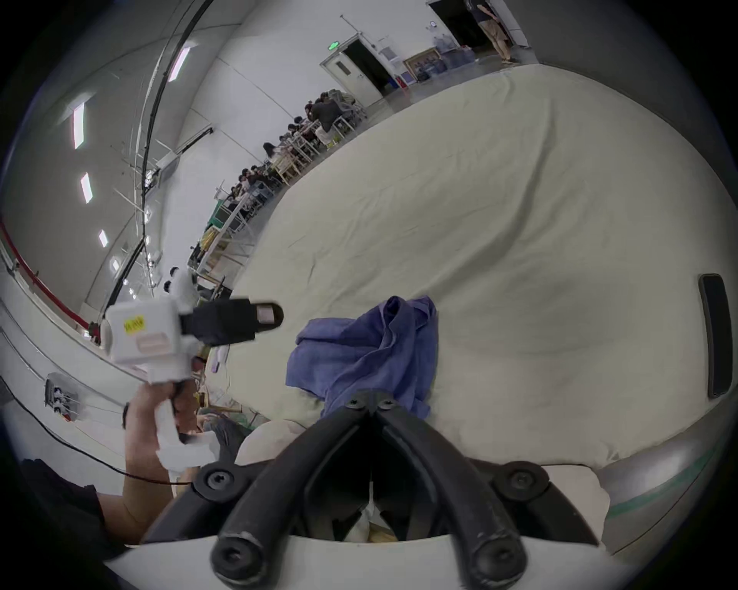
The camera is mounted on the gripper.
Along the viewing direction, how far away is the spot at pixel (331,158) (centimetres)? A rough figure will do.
approximately 120 cm

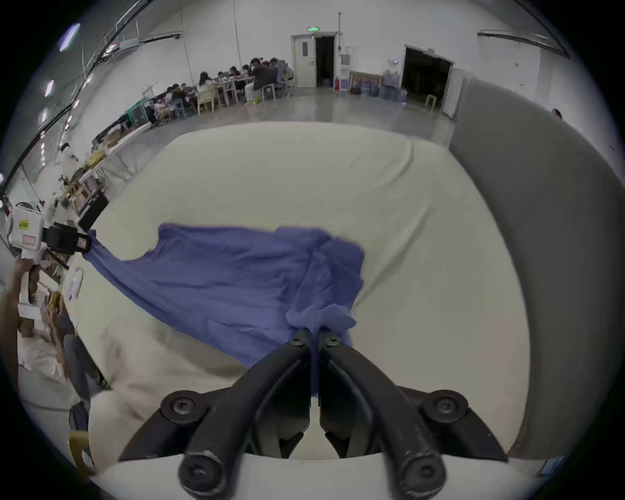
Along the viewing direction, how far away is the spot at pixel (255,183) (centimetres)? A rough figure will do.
approximately 56 cm

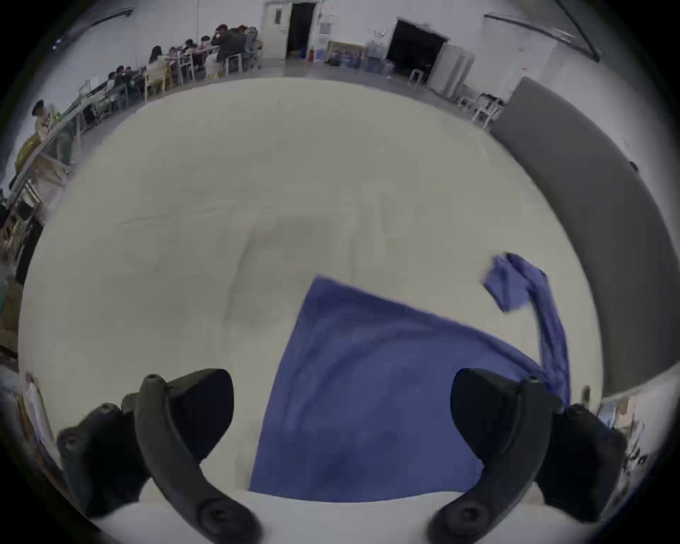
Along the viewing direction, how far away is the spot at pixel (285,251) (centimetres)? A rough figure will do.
approximately 21 cm

